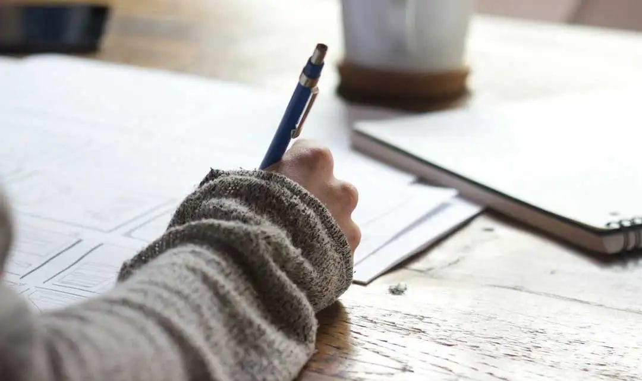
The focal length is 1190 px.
Operator: What's the camera depth reading for the wooden coaster at pixel (402,88) (centimetres)?
Robot: That's 100 cm.
Operator: Where along the depth axis is the blue pencil, counting from the camera (centimetres)?
Robot: Close to 63 cm.
Operator: how long the wooden coaster at pixel (402,88) is (centimetres)?
Robot: It's about 11 cm long.
